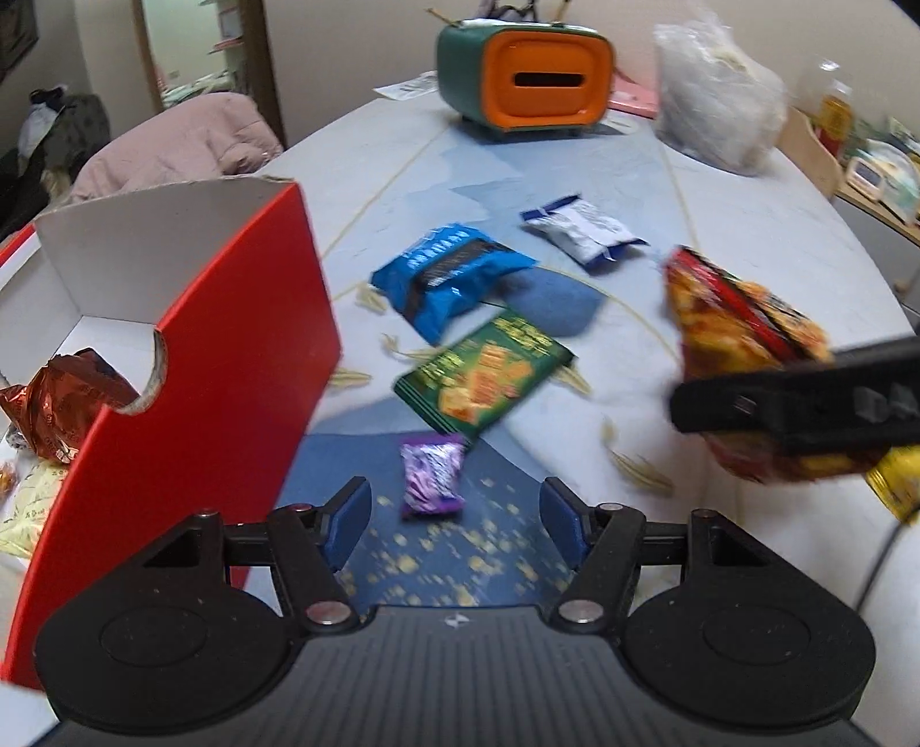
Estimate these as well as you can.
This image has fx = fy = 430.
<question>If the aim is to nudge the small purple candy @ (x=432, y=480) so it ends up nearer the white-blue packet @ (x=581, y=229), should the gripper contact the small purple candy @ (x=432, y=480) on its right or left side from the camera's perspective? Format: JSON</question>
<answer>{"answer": "left"}</answer>
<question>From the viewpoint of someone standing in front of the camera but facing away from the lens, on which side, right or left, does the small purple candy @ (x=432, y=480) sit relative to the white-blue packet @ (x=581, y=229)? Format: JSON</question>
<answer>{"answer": "left"}</answer>
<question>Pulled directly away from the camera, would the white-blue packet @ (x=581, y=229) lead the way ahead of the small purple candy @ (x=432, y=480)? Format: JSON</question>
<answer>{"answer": "yes"}</answer>
